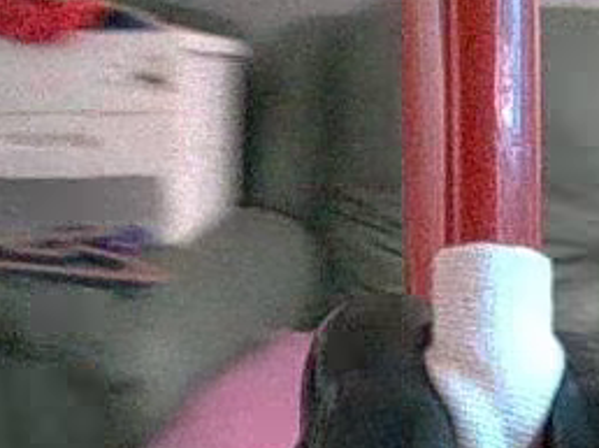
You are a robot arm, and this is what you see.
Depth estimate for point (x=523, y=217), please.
roughly 8.5 centimetres
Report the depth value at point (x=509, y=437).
roughly 7.3 centimetres
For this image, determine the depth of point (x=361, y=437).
roughly 6.9 centimetres
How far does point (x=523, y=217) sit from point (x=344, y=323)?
roughly 1.9 centimetres
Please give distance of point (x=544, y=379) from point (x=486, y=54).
roughly 3.1 centimetres
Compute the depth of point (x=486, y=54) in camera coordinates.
roughly 8.6 centimetres
